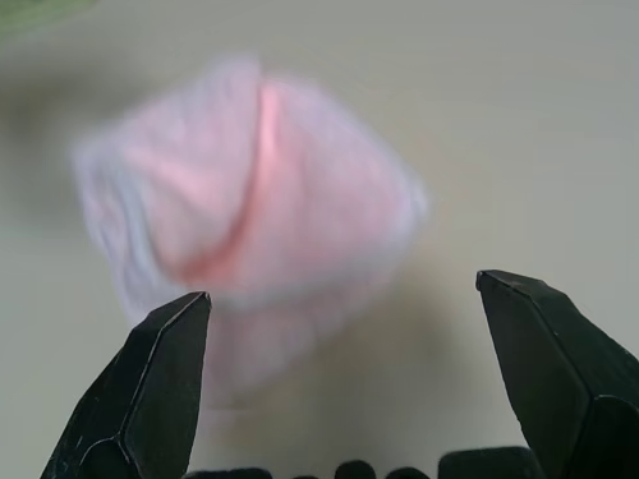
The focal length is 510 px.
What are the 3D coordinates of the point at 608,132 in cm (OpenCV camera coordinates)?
(13.7, -5.1, 25.1)

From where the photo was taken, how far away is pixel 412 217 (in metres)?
0.217

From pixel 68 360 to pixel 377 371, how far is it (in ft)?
0.400

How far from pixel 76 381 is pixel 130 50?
0.213 m

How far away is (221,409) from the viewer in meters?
0.179

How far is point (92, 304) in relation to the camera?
0.675 ft

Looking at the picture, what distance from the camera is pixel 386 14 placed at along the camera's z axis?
31.6 cm

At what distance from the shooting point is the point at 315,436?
17.4 centimetres

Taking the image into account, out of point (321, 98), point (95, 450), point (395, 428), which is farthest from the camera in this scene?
point (321, 98)

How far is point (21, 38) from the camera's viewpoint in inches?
12.79

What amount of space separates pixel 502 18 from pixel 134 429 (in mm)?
312

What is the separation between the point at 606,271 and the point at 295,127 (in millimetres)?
150

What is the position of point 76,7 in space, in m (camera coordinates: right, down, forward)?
(-0.170, -0.163, 0.343)

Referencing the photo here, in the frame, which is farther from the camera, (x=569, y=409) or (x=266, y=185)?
(x=266, y=185)

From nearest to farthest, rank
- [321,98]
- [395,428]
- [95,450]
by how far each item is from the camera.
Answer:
[95,450]
[395,428]
[321,98]

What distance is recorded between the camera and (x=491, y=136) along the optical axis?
0.831 feet

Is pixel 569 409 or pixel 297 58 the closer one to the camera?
pixel 569 409

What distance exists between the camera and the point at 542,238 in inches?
8.55

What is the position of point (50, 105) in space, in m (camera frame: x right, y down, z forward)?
(-0.157, -0.078, 0.284)

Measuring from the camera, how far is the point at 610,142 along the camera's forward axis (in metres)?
0.247

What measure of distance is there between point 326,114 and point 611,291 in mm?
150

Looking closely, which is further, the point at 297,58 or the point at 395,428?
the point at 297,58

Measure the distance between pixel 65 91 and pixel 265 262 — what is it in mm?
185
